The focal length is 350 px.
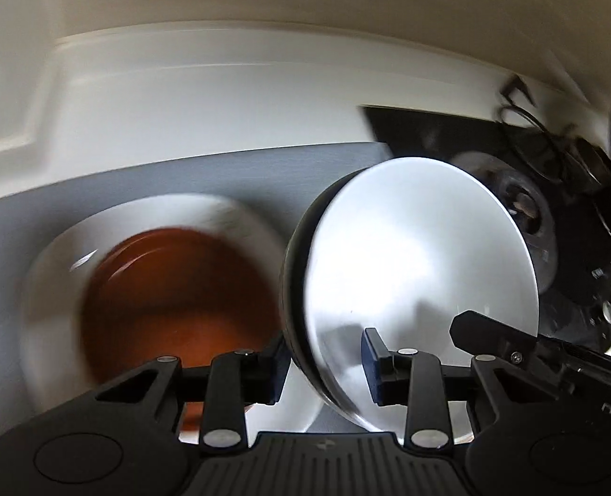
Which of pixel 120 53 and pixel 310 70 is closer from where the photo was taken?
pixel 120 53

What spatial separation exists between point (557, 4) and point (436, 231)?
527mm

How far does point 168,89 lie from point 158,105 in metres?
0.028

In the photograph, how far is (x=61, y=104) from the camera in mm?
295

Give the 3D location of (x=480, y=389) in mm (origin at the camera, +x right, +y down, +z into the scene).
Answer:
(43, 35, 75)

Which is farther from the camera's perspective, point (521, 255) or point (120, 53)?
point (120, 53)

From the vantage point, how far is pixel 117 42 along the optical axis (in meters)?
0.300

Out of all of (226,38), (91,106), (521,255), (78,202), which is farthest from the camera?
(226,38)

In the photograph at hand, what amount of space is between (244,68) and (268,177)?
0.555 feet

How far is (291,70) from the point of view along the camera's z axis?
40.0 cm

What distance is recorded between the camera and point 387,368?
0.102m

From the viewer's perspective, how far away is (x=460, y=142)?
430 millimetres

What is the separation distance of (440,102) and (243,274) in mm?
387

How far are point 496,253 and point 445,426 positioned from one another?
114mm

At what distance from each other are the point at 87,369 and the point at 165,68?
0.329 meters

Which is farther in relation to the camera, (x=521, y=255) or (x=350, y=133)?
(x=350, y=133)

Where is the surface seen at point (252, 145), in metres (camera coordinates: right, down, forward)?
(-0.053, -0.101, 0.336)

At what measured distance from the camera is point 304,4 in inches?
13.28

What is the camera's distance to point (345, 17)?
0.365 meters

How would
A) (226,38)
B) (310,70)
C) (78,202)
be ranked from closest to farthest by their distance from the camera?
(78,202) → (226,38) → (310,70)

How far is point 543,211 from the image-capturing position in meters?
0.372

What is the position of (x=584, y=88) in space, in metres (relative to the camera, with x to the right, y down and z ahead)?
(0.624, -0.367, 0.551)

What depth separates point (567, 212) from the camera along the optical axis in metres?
0.453
